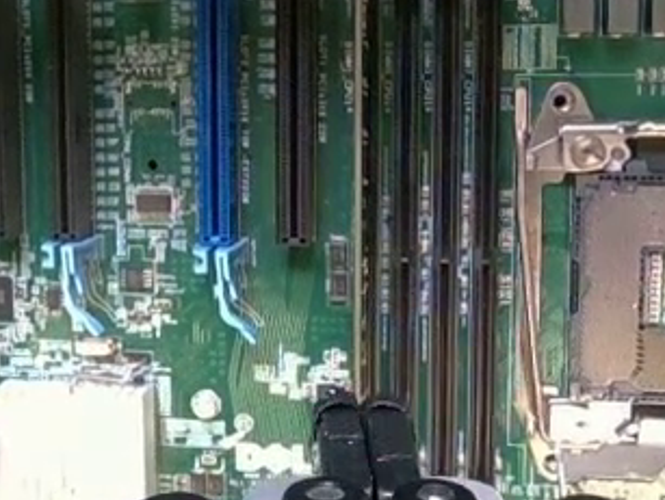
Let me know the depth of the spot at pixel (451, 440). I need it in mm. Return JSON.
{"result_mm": 229}
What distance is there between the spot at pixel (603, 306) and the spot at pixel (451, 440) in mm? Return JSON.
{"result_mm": 52}
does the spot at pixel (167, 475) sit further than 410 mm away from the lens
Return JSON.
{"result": false}
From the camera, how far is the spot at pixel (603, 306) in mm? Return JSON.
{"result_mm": 221}
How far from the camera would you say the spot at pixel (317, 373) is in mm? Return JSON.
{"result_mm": 233}
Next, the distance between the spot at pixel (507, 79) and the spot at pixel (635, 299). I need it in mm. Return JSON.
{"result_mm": 64}
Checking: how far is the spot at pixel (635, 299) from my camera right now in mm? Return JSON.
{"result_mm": 220}
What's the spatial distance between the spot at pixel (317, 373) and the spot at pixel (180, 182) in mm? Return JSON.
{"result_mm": 63}
